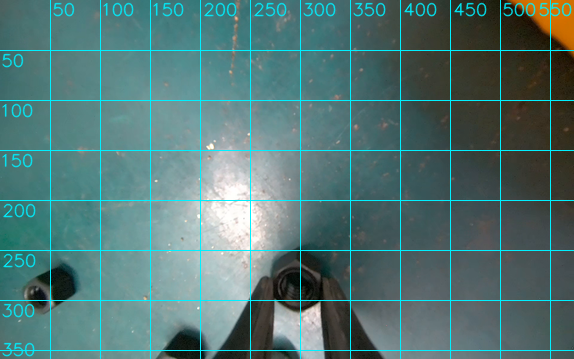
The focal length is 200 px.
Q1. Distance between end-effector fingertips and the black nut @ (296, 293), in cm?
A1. 0.6 cm

